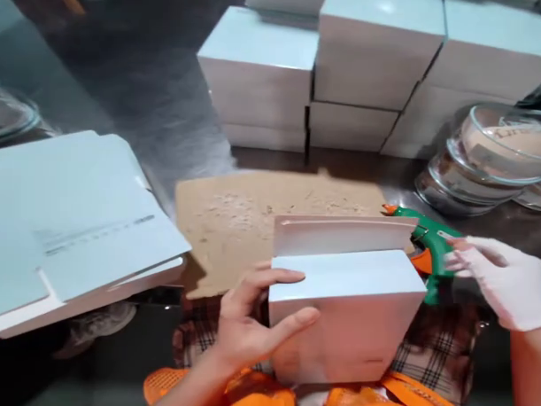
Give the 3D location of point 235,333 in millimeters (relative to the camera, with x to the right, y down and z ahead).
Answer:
(-30, 151, 244)

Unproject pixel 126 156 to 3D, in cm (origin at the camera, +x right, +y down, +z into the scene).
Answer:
(-19.8, -8.4, 48.0)

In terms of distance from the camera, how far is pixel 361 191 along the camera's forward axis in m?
0.474

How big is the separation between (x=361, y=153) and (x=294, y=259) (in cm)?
39.9

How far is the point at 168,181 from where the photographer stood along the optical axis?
1.910 ft

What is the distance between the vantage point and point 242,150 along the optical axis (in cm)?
57.8

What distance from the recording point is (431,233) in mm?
375

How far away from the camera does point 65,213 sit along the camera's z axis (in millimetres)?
413

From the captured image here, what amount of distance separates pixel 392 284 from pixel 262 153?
16.46 inches

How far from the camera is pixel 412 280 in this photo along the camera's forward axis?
0.226 meters

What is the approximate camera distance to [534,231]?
1.736ft

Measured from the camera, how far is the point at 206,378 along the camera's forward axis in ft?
0.859

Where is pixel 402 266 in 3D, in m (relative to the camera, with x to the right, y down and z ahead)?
(0.124, 0.079, 0.241)

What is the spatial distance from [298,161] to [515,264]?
1.384 ft

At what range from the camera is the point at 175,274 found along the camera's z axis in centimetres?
41.6
